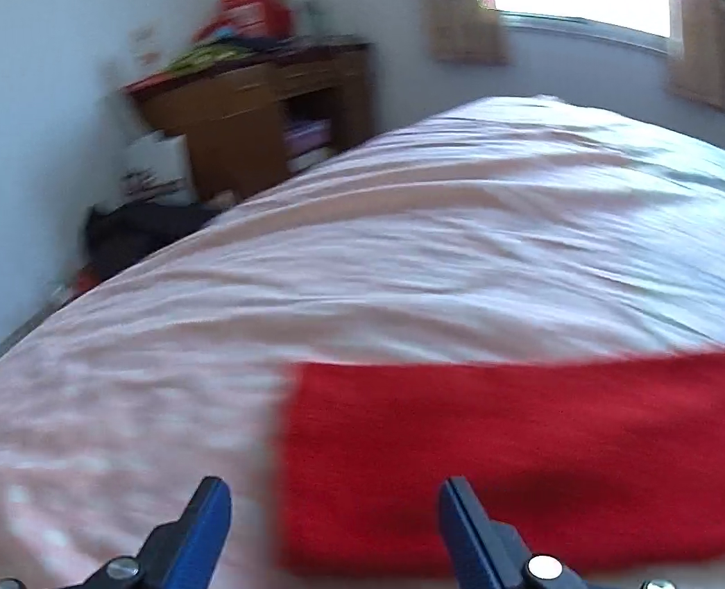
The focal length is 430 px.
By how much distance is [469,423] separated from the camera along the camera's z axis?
0.501 ft

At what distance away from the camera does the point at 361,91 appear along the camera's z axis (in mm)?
2069

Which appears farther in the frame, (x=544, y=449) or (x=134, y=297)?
(x=134, y=297)

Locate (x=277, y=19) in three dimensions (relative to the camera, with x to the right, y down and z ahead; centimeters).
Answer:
(-39.6, -146.5, 185.7)

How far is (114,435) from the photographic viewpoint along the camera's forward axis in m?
0.15

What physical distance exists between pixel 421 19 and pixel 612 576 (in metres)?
2.38

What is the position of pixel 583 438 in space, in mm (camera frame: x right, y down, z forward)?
(88, 52, 143)

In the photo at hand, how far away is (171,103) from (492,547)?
5.846ft

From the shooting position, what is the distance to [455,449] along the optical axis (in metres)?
0.14

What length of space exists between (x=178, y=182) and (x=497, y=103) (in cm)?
121.9

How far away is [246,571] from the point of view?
10.7cm

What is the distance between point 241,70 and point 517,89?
1.29 m

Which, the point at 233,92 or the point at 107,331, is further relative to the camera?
the point at 233,92

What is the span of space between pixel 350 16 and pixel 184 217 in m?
1.54

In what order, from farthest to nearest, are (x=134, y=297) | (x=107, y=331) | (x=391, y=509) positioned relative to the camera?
(x=134, y=297), (x=107, y=331), (x=391, y=509)

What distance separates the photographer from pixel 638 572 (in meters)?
0.10

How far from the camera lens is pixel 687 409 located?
6.01 inches

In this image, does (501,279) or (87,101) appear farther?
(87,101)

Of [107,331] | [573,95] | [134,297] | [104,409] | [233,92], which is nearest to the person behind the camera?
[104,409]

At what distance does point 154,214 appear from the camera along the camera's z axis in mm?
1477

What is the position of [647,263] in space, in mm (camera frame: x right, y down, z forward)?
(220, -35, 277)

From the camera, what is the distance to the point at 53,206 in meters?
1.35

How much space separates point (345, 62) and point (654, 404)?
214.8cm
